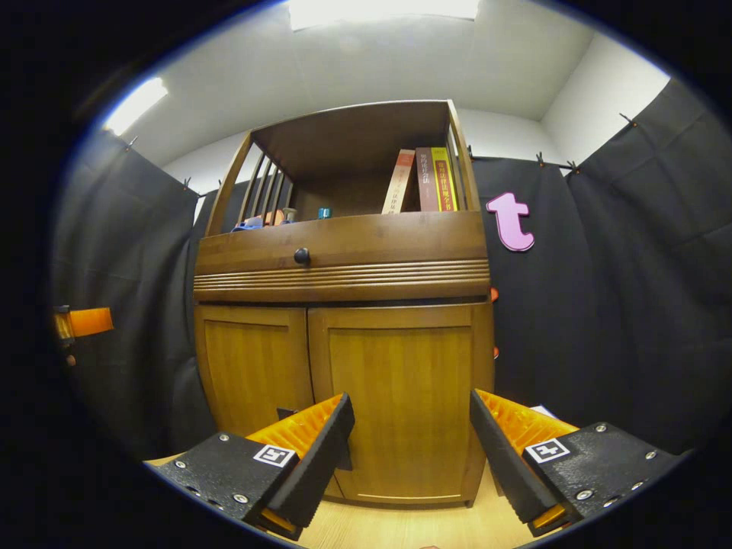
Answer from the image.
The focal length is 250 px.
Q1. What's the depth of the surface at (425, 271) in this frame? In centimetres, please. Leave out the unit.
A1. 34.2

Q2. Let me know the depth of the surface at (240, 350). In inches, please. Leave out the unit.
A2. 15.1

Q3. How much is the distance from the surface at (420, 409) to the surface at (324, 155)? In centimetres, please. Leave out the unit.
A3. 82.7

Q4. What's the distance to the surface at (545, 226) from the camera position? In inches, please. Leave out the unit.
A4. 30.2

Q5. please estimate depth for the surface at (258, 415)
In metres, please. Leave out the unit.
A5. 0.356

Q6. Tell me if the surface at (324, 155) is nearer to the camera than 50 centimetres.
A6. no

